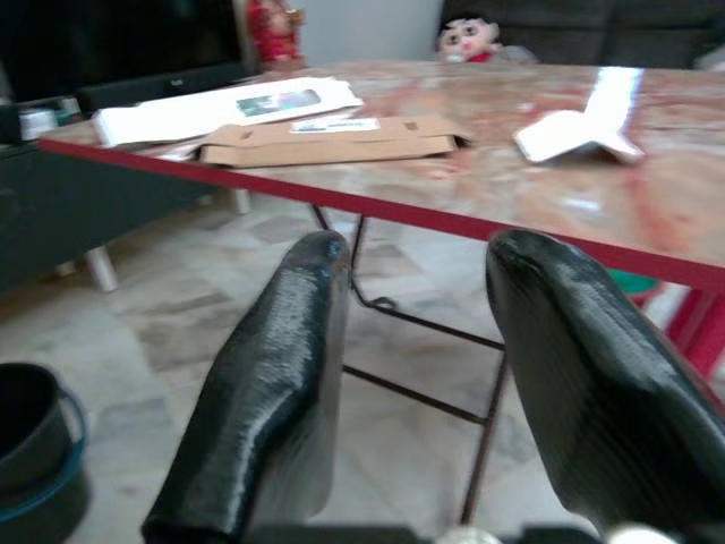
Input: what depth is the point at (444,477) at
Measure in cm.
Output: 88.5 cm
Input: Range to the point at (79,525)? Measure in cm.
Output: 85.0 cm
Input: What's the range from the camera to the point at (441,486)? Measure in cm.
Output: 86.9 cm
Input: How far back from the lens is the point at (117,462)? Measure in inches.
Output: 37.3 in
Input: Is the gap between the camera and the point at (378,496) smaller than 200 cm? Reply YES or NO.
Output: YES
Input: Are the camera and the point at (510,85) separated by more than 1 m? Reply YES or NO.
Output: NO
